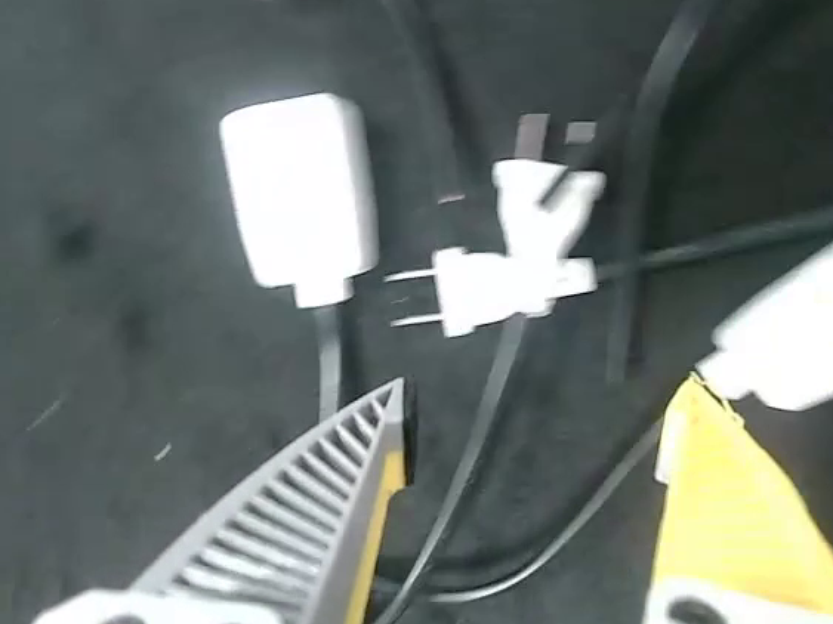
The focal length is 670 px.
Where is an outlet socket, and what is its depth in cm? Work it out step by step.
Pixel: (301, 195)
Opposite edges: (285, 99), (322, 305)
Span in pixels = sqrt((322 - 285)^2 + (305 - 99)^2) = 209 px
Physical span: about 5.9 cm
Distance from the camera = focal length * physical span / span in pixels = 670 * 5.9 / 209 = 18.9 cm
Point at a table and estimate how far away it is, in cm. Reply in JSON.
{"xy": [108, 397], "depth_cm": 22.6}
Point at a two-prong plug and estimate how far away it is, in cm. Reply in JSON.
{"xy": [491, 284], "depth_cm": 18.5}
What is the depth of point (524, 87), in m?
0.188
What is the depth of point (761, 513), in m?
0.093
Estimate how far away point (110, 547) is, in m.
0.229
